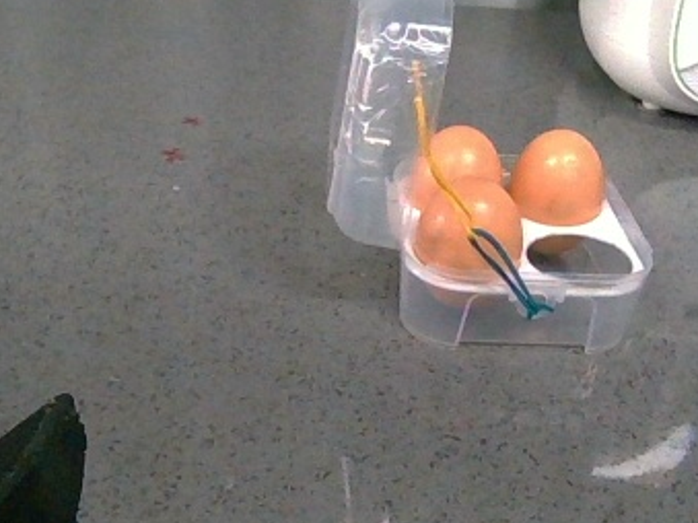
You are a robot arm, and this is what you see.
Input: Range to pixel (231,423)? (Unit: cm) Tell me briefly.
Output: Seen from the camera, pixel (231,423) lies at a depth of 29 cm.
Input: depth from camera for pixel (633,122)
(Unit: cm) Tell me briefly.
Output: The depth of pixel (633,122) is 54 cm.
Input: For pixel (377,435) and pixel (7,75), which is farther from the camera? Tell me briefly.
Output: Depth comparison of pixel (377,435) and pixel (7,75): the farther is pixel (7,75).
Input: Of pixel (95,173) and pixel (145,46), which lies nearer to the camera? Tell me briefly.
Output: For pixel (95,173) versus pixel (145,46), closer to the camera is pixel (95,173).
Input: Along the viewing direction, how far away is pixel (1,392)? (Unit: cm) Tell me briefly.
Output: Seen from the camera, pixel (1,392) lies at a depth of 30 cm.
